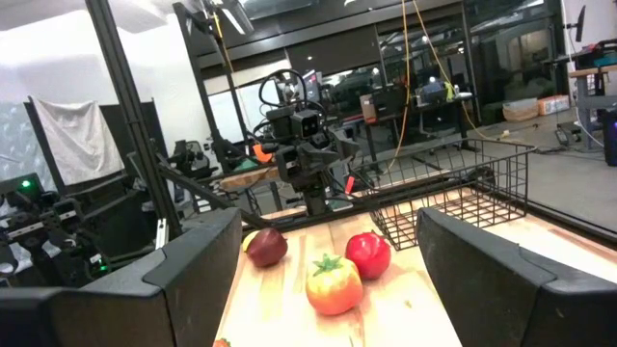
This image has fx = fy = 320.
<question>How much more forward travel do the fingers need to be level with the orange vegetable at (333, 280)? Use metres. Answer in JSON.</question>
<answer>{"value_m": 0.232}</answer>
